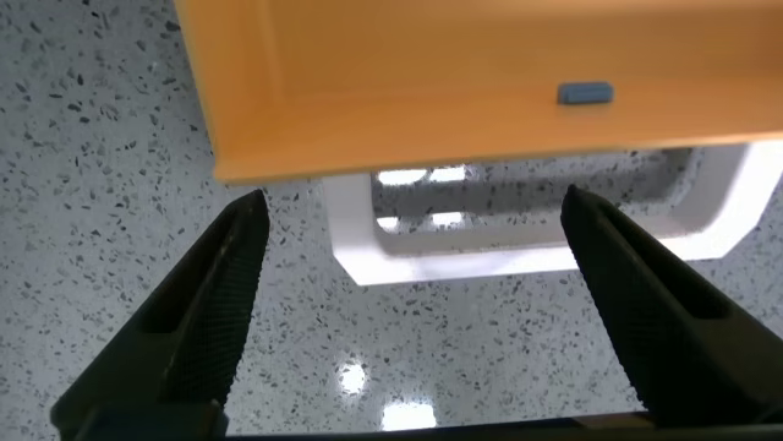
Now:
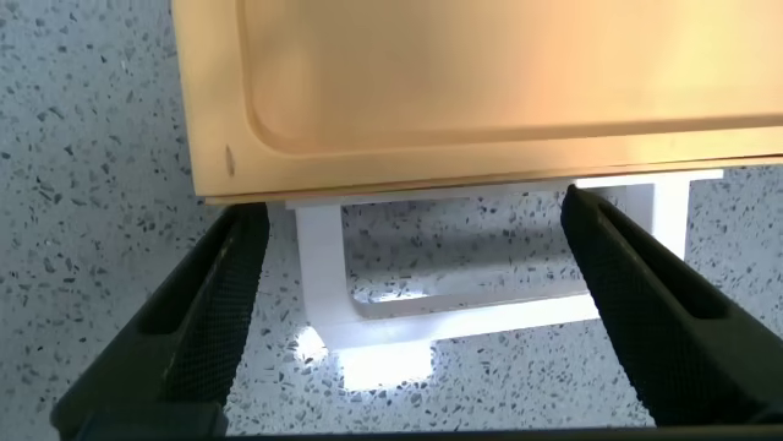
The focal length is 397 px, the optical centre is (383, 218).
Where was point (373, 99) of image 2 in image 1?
out of view
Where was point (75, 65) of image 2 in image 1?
out of view
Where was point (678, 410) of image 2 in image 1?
on the gripper
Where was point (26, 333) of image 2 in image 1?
out of view
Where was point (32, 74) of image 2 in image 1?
out of view
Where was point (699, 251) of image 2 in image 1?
out of view
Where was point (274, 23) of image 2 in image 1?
out of view
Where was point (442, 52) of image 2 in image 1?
out of view
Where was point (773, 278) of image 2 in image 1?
out of view
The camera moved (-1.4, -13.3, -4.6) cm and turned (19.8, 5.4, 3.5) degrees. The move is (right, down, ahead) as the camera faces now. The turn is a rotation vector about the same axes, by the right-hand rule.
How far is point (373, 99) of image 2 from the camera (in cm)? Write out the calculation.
Match in image 1: out of view, so can't triangulate
Depth by eye ≈ 9.5 cm
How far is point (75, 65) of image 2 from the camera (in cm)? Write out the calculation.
Match in image 1: out of view, so can't triangulate
Depth by eye ≈ 15.0 cm
